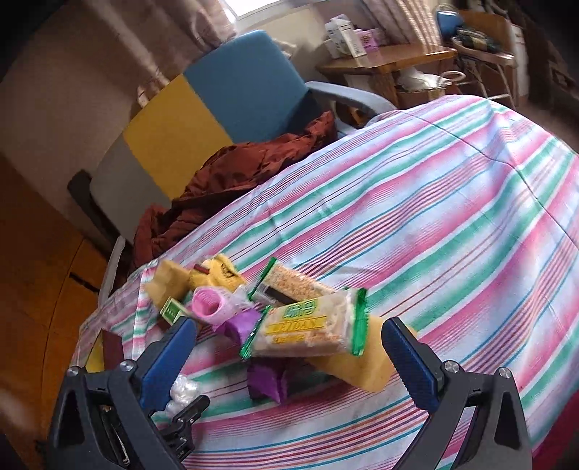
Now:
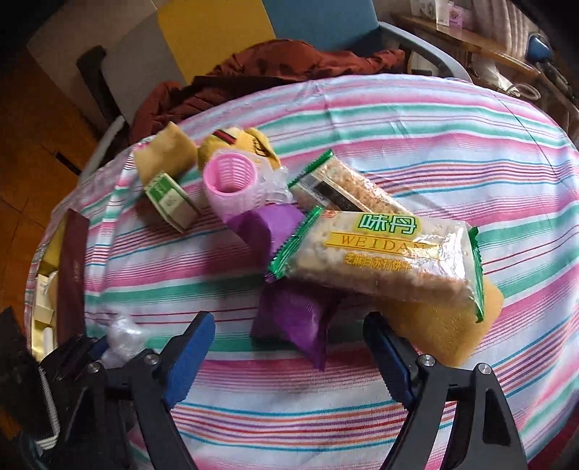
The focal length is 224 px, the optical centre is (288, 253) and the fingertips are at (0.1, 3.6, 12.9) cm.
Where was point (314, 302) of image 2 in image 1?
[271, 369]
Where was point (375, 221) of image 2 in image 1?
[293, 310]
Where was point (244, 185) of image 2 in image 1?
[217, 307]
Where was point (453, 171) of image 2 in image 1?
[372, 229]
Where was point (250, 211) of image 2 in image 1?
[227, 321]
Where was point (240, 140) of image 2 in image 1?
[212, 269]
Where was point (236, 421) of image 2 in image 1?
[252, 455]
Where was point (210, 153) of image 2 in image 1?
[194, 286]
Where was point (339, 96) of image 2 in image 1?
[278, 198]
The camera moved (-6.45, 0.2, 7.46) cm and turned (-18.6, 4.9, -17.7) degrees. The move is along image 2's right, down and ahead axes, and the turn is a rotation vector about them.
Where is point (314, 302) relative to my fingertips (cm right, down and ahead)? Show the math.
Same point in image 1: (271, 369)
Lens distortion: too large to triangulate
Depth ≈ 11.7 cm
Right of the camera = (x − centre x) × depth ÷ focal length = (314 − 288) × 11.7 ÷ 224 = 1.4 cm
Down from the camera = (y − centre y) × depth ÷ focal length = (302 − 253) × 11.7 ÷ 224 = 2.6 cm
Offset = (right, down, depth) − fingertips = (1.4, 2.6, 11.7) − (0.1, 3.6, 12.9) = (1.3, -1.0, -1.2) cm
Is that point where the fingertips would close? maybe
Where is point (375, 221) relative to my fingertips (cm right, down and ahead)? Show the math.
Same point in image 1: (293, 310)
Lens distortion: small
With the camera's turn undone = (293, 310) rotated by (18.6, -4.9, 17.7) degrees = (268, 233)
Parallax in x = 268 − 375 = -107 px
Pixels from centre = 268 − 288 = -20 px
Depth = (focal length × move right − pixels from centre × move ahead) ÷ parallax = (224 × (-6.45) − (-20) × 7.46) ÷ (-107) = (-1444.8 − (-149.2)) ÷ (-107) = -1295.6 ÷ (-107) = 12.1 cm
Right of the camera ≈ 5.0 cm
Down from the camera ≈ -1.8 cm
Offset = (right, down, depth) − fingertips = (5.0, -1.8, 12.1) − (0.1, 3.6, 12.9) = (4.9, -5.4, -0.8) cm
Is that point where the fingertips would close? no
